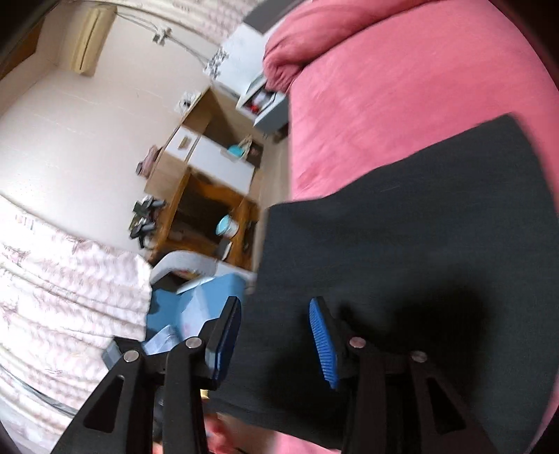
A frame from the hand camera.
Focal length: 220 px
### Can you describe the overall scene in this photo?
The view is tilted and shows a room with a large dark cloth lying on a pink covering. Beyond it are a cluttered brown piece of furniture, a pale wall and a light patterned curtain. Dark gripper fingers reach in from the bottom edge.

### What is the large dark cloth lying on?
A pink sheet or cover

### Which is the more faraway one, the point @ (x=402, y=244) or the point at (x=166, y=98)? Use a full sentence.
Seen from the camera, of the point @ (x=402, y=244) and the point at (x=166, y=98) the further one is the point at (x=166, y=98).

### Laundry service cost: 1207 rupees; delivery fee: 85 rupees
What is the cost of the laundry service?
1207 rupees

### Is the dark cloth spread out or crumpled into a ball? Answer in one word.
Spread

